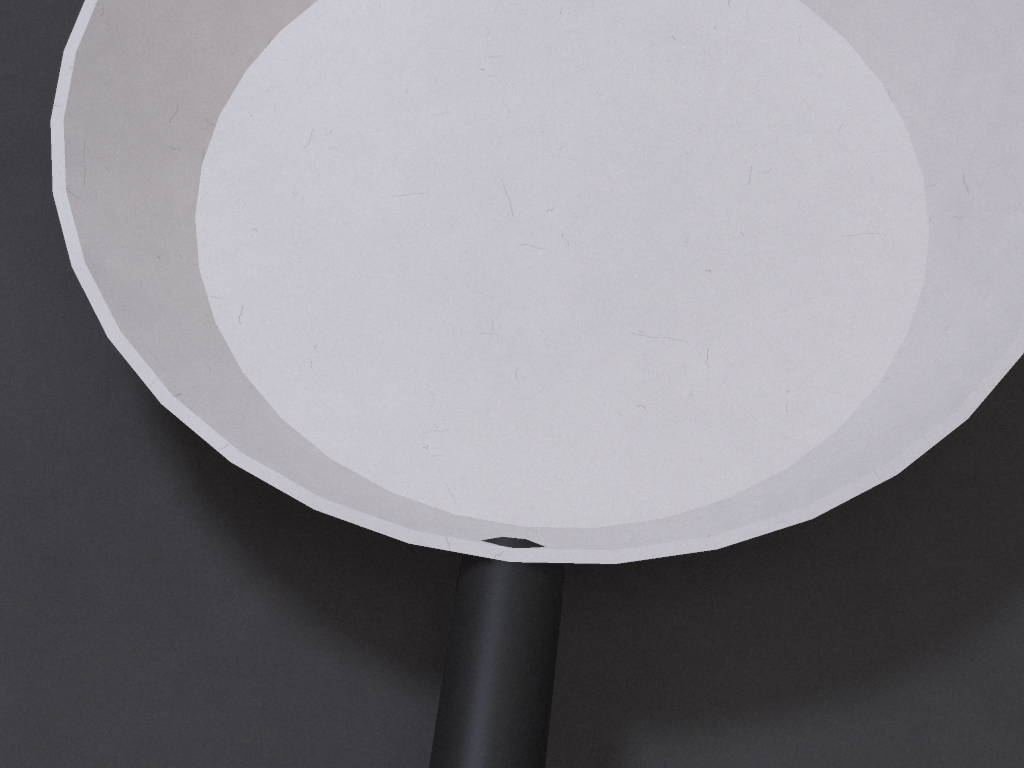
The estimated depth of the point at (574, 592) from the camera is 0.396 m.
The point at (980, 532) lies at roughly 0.403 m from the camera.
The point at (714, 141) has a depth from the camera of 0.454 m.
